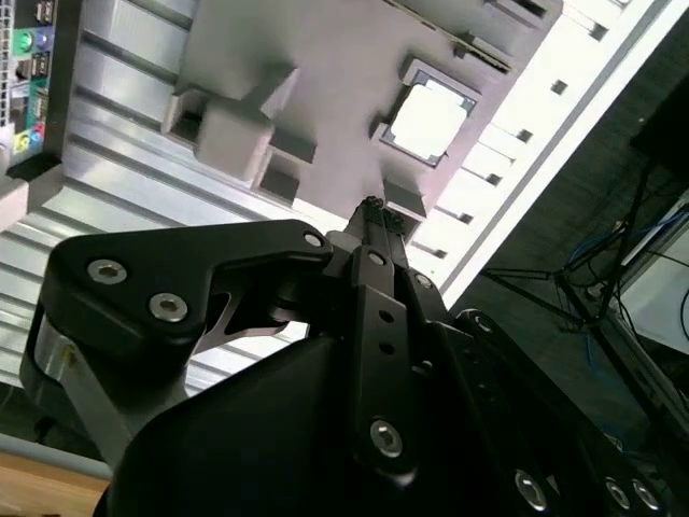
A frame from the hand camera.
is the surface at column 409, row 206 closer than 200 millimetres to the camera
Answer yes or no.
No
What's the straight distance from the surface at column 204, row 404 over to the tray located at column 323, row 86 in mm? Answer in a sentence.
The 3D distance between the surface at column 204, row 404 and the tray located at column 323, row 86 comes to 282 millimetres.
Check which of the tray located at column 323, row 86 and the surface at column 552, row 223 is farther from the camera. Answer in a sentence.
In terms of distance to the camera, between the tray located at column 323, row 86 and the surface at column 552, row 223 the larger belongs to the surface at column 552, row 223.
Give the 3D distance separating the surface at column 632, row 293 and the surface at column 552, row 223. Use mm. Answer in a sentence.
The actual distance between the surface at column 632, row 293 and the surface at column 552, row 223 is close to 304 millimetres.
